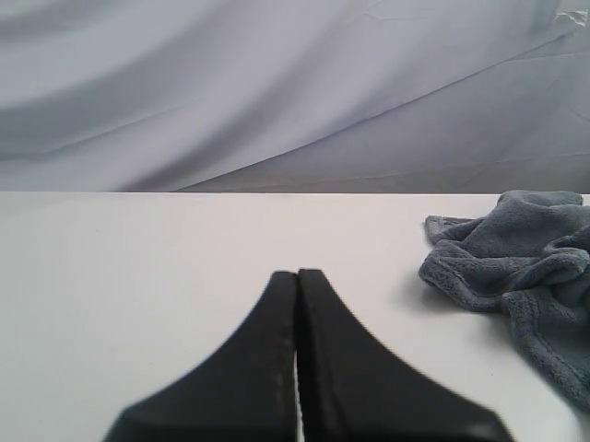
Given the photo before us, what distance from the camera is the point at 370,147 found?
0.728 meters

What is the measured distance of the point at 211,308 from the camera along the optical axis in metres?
0.385

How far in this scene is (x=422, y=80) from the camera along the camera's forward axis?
0.664 m

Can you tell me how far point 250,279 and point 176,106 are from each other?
0.369m

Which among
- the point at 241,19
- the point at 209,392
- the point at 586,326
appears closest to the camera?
the point at 209,392

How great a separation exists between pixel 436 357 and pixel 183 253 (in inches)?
10.48

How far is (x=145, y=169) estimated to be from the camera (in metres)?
0.731

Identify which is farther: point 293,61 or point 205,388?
point 293,61

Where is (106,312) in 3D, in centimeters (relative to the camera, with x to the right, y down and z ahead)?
(-16.1, 9.7, 39.4)

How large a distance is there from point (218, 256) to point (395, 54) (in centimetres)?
38.9

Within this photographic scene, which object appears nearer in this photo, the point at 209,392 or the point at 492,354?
the point at 209,392

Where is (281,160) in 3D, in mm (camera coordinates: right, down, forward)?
(-19, -66, 745)

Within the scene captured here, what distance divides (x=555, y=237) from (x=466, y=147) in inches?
16.15

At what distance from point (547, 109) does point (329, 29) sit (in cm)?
35.4

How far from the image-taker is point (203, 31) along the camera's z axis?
2.044 ft

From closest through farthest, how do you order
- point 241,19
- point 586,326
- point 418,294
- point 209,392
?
1. point 209,392
2. point 586,326
3. point 418,294
4. point 241,19

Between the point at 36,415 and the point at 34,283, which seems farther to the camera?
the point at 34,283

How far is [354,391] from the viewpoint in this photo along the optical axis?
63 millimetres

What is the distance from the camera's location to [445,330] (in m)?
0.327

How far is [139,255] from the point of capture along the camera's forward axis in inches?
18.44

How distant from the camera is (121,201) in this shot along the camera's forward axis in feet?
1.896

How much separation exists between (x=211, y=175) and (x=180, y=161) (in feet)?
0.184

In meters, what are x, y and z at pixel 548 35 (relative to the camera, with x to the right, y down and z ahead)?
(0.352, -0.228, 0.631)
